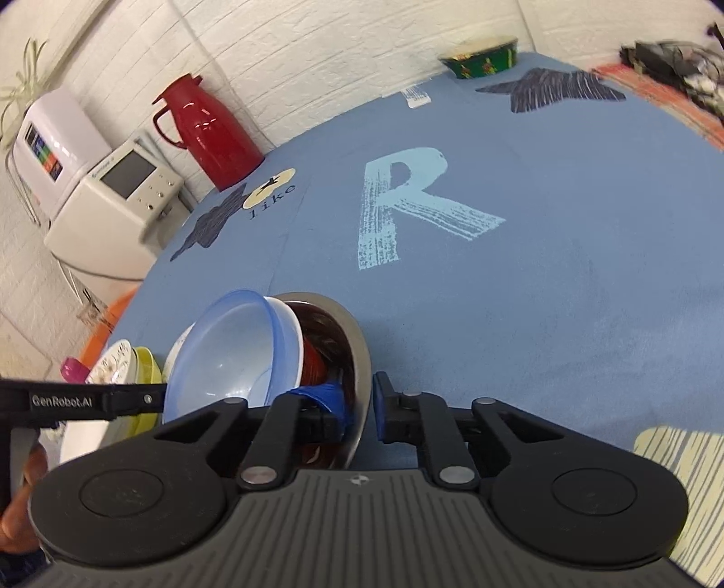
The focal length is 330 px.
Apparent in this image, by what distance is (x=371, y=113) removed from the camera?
0.566 metres

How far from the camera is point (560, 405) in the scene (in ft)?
0.405

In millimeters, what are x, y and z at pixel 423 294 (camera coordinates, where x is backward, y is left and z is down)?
(-207, -38, -1)

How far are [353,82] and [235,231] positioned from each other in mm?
435

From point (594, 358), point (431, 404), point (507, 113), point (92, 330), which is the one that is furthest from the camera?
point (92, 330)

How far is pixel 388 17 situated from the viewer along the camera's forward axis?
51.1cm

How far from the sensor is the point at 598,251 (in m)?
0.160

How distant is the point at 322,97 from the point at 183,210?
1.651 feet

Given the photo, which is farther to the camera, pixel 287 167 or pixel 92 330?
pixel 92 330

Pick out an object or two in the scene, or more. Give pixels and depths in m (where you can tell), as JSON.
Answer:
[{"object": "white appliance", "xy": [113, 203], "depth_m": 0.601}, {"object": "red thermos jug", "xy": [208, 131], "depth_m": 0.618}, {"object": "steel bowl", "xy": [357, 362]}, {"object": "blue bowl", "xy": [226, 357], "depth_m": 0.169}]

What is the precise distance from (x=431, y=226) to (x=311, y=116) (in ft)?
1.947

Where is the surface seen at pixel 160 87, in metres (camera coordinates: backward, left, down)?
(-0.615, 0.505, -0.519)

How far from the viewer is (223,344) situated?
169 millimetres

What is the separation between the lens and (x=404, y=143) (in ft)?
1.261

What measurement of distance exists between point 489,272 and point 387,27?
0.630 metres

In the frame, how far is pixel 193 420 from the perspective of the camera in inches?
2.82

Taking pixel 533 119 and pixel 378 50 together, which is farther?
pixel 378 50

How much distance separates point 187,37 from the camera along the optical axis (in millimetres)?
528
